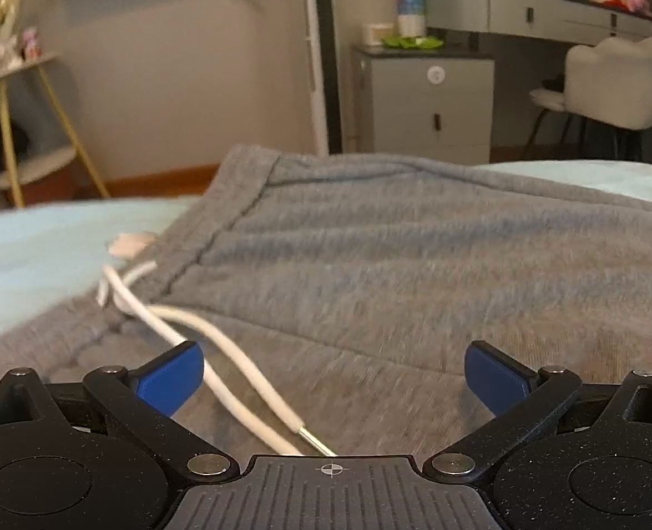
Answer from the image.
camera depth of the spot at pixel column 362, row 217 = 284 mm
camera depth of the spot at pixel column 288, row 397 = 175 mm
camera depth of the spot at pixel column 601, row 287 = 210 mm
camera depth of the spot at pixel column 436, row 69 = 1072 mm
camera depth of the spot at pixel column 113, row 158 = 1537 mm
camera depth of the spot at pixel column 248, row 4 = 1285 mm
